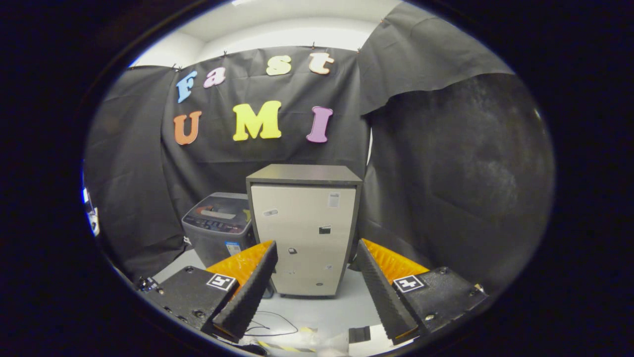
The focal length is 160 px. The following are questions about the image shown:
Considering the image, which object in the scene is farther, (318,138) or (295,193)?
(318,138)

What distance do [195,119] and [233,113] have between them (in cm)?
37.5

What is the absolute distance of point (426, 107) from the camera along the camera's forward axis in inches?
18.77

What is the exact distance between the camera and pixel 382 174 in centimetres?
94.3

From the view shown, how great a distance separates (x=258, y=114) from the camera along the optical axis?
3.158ft

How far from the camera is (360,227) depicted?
1214 mm

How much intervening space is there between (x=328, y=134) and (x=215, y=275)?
1.115 m

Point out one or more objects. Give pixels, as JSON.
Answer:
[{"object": "pale floor", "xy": [342, 302]}]

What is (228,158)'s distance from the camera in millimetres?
1024

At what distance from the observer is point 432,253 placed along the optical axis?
487mm

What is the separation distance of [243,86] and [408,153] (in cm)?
121.7

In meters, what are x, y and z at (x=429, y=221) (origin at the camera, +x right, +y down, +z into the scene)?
(0.456, 0.200, 0.537)

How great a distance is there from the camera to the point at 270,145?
1045mm

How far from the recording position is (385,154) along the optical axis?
2.911 feet

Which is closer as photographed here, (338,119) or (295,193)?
(295,193)

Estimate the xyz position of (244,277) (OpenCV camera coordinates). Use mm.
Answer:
(-52, 76, 79)

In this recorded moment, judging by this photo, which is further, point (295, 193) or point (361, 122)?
point (361, 122)

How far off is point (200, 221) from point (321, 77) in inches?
50.44
